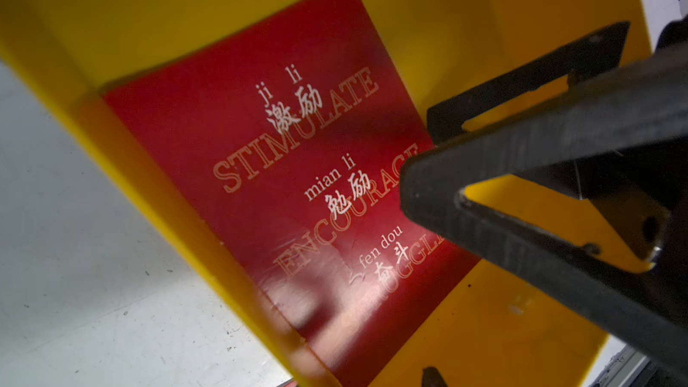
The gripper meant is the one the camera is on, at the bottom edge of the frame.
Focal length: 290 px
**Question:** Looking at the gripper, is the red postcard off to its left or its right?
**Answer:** left

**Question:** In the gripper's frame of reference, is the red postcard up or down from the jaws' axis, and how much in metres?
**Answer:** 0.05 m up

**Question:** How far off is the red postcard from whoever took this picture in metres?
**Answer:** approximately 0.11 m

